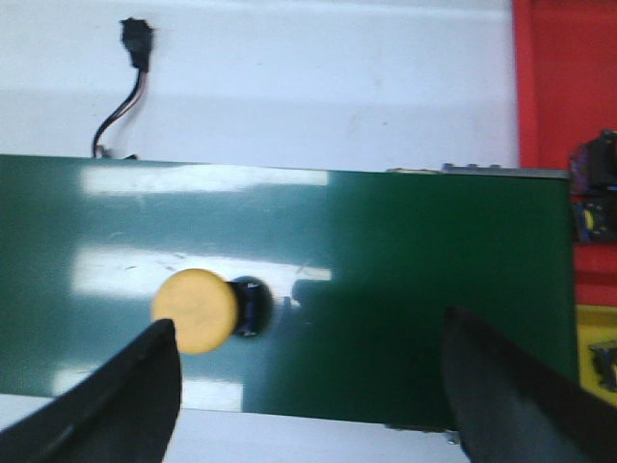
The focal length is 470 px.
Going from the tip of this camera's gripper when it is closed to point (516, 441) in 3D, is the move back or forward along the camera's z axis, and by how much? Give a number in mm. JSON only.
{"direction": "back", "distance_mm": 37}

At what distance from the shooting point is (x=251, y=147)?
1.212ft

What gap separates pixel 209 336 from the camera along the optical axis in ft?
0.524

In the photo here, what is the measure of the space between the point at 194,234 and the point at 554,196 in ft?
0.711

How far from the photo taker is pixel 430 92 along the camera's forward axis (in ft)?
1.218

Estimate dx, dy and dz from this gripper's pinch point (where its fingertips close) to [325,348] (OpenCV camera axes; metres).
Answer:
(0.008, 0.043, 0.160)

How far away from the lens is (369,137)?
0.367 m

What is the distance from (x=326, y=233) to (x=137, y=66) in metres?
0.215

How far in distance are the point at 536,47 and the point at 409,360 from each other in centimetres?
26.5

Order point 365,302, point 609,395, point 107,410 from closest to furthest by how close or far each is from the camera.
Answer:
point 107,410
point 365,302
point 609,395

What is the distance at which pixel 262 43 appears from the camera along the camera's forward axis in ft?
1.258

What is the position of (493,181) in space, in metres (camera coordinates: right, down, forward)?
(0.112, -0.023, 0.286)

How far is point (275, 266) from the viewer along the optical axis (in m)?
0.285

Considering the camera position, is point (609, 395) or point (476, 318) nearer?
point (476, 318)

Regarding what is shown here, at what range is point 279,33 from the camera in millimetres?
384

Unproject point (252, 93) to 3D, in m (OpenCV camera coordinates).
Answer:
(-0.042, -0.101, 0.377)

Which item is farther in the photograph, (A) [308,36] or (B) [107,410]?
(A) [308,36]

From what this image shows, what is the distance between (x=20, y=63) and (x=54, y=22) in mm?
43

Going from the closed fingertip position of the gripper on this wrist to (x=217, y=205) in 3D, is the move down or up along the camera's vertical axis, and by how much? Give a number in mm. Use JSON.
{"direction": "up", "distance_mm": 41}

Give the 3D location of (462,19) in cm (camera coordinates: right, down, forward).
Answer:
(12.5, -15.9, 38.1)

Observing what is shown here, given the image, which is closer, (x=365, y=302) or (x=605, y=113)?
(x=365, y=302)

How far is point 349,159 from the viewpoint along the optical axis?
1.196ft

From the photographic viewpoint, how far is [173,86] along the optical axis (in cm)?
38.0

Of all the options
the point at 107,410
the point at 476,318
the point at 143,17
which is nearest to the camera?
the point at 107,410

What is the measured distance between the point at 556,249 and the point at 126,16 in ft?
1.189

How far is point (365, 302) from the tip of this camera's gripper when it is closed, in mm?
167

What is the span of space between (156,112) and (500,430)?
1.151ft
